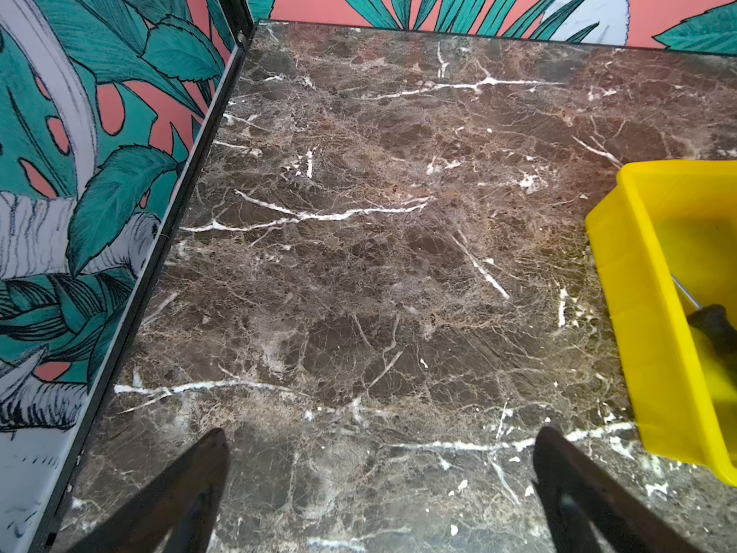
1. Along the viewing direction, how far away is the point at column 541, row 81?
Roughly 409 millimetres from the viewpoint.
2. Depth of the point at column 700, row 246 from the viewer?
Estimated at 316 millimetres.
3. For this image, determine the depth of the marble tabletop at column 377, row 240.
It's 338 millimetres away.
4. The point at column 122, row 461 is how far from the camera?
The depth is 280 millimetres.
